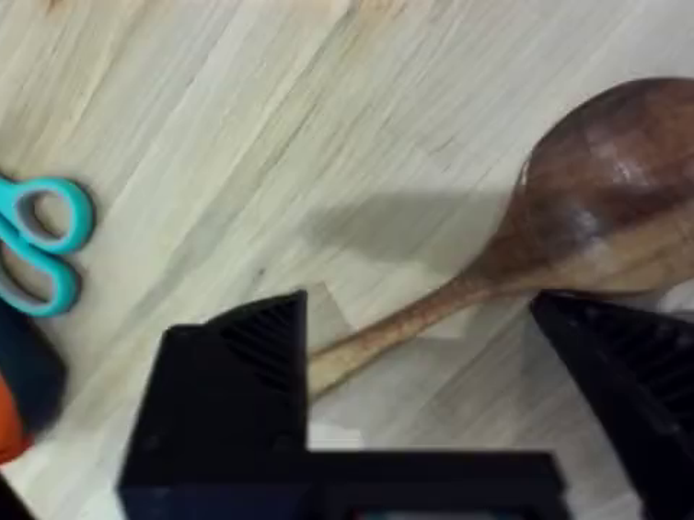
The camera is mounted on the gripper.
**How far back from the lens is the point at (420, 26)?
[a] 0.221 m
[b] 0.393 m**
a

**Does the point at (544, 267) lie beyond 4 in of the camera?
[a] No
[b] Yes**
b

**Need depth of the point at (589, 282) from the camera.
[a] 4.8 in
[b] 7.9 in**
b

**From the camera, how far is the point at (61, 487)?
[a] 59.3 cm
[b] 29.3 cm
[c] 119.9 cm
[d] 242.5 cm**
b

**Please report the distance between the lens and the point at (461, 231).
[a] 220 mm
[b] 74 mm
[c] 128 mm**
a

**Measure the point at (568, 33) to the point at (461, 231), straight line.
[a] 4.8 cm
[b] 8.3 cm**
b

